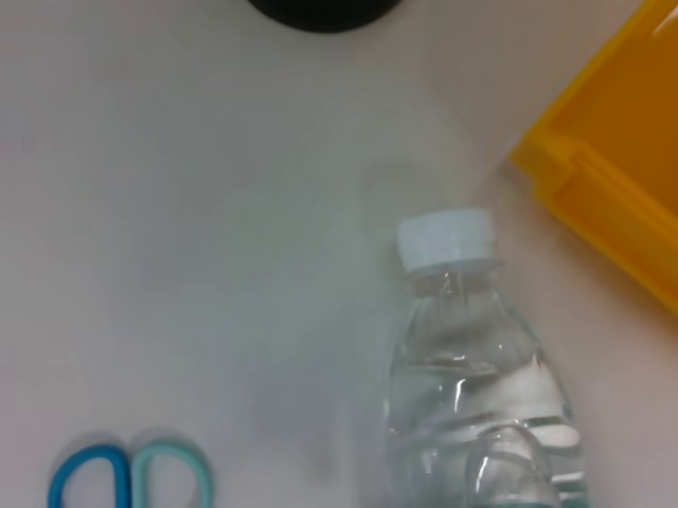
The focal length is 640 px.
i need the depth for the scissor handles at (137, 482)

Its depth is about 21.7 cm.

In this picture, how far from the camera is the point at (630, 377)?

Somewhere near 24.1 cm.

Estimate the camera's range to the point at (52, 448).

It's roughly 22.3 cm from the lens.

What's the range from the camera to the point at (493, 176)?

24.8 cm, roughly.

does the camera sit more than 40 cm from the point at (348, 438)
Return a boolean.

False

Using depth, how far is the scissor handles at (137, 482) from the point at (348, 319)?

Looks like 9.0 cm.

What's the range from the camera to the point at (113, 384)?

Maybe 22.8 cm.

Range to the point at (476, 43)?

I'd estimate 25.6 cm.

